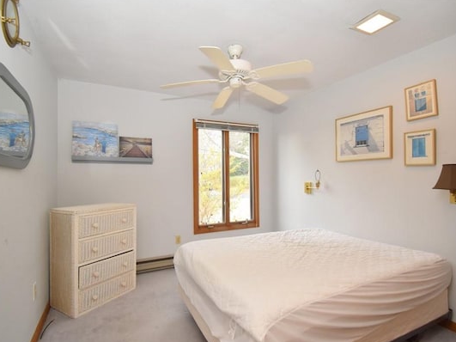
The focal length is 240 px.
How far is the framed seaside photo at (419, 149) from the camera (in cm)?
220.3
